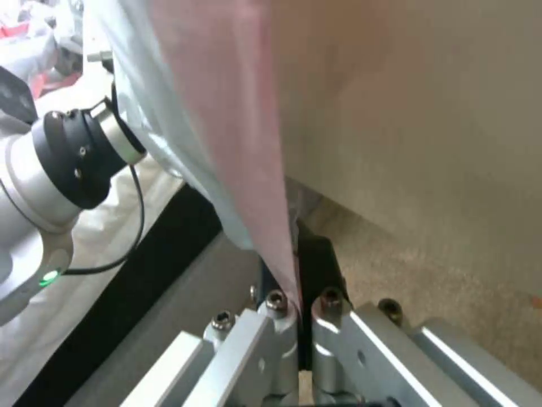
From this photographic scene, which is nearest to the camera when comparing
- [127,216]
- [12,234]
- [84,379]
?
[12,234]

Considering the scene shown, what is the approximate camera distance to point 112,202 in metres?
0.50

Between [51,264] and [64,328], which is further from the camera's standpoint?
[64,328]

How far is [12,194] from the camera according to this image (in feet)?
0.70

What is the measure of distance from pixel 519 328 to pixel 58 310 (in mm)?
826

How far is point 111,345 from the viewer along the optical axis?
0.62 m

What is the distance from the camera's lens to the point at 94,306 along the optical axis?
56.4 cm

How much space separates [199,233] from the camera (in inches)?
25.04

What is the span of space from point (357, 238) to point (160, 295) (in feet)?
1.62

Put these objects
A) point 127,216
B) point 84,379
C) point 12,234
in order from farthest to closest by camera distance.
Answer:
point 84,379, point 127,216, point 12,234

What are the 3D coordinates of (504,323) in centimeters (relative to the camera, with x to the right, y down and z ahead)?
(39.3, 15.3, 46.0)

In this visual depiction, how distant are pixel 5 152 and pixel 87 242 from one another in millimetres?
328

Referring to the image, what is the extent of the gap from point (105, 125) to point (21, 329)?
493 mm

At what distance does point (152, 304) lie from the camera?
24.94 inches

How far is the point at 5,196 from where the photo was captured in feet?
0.70

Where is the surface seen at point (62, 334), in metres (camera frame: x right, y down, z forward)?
(-0.427, 0.200, 0.552)

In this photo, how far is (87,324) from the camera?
1.882ft

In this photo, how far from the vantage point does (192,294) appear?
67.7cm

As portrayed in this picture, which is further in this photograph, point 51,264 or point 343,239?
point 343,239

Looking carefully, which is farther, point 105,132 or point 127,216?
point 127,216

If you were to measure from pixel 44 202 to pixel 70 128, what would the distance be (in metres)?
0.05

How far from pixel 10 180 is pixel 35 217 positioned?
26 mm

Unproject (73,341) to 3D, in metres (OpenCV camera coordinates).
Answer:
(-0.420, 0.220, 0.573)
